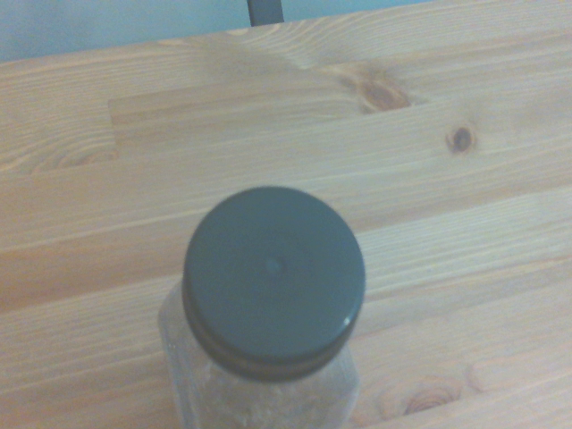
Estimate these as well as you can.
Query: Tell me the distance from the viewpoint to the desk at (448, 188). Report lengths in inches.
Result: ~14 inches
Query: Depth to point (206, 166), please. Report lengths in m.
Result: ~0.34 meters
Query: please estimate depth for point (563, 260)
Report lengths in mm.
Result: ~340 millimeters
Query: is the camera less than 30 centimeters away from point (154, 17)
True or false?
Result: false
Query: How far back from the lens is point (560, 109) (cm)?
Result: ~39 centimeters
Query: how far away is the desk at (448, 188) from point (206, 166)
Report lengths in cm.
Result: ~16 centimeters
